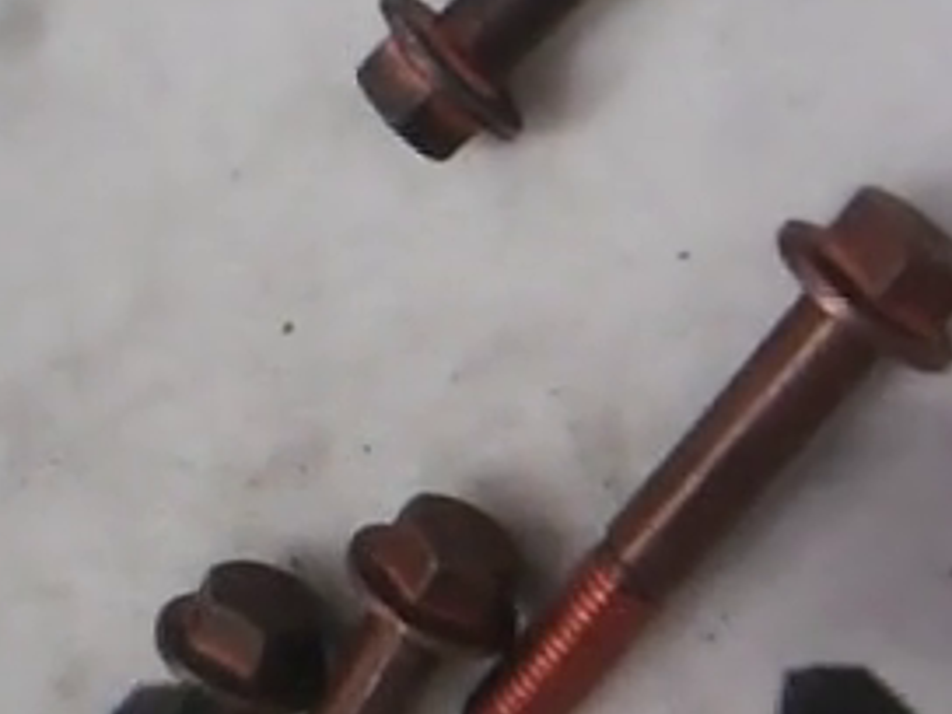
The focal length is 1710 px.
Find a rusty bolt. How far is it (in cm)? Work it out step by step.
Location: (246, 635)
Opposite edges: (191, 593), (324, 684)
Span in pixels = √((324 - 191)² + (684 - 593)²) = 161 px
Actual span ≈ 1.8 cm
Depth = focal length · actual span / span in pixels = 1710 · 1.8 / 161 = 19.1 cm
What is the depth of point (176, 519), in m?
0.209
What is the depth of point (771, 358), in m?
0.165
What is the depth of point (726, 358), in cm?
18.0
